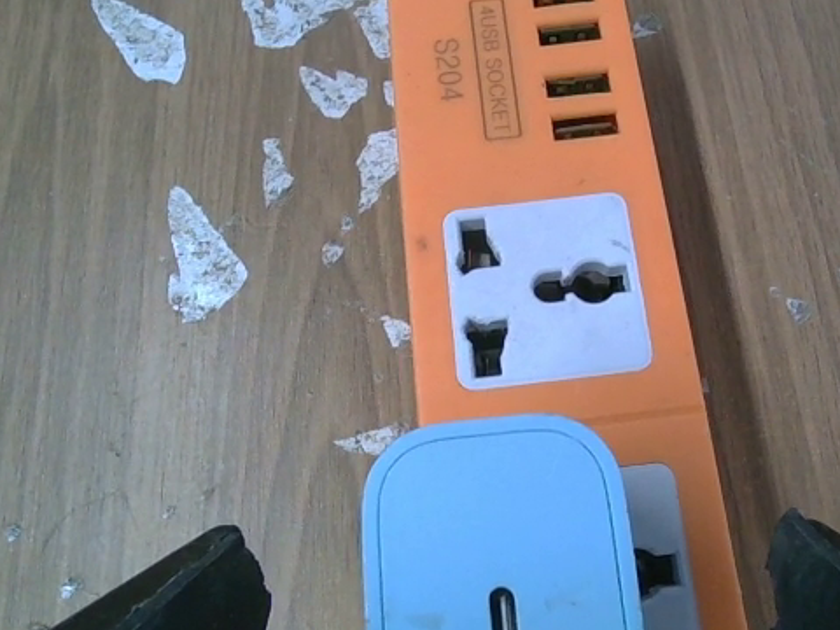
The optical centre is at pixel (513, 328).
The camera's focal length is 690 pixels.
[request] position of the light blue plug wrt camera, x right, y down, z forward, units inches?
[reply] [-0.1, 1.0, 2.7]
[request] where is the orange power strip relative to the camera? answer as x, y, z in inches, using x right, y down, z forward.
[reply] [0.1, -1.7, 5.2]
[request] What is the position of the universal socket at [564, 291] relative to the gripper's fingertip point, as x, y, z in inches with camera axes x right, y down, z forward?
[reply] [0.3, -1.6, 1.2]
